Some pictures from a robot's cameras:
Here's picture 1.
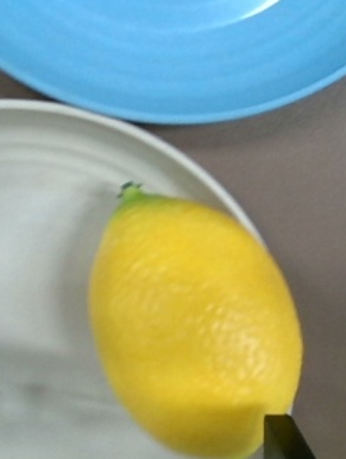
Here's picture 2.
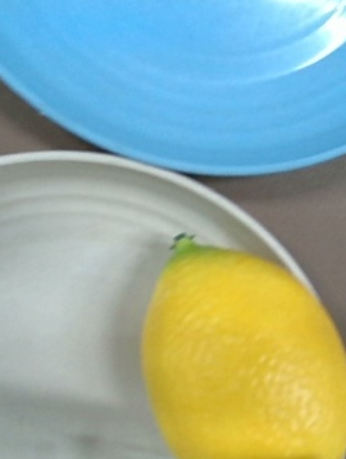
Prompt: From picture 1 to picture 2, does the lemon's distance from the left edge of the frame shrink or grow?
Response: Grow.

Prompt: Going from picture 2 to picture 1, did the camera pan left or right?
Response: Right.

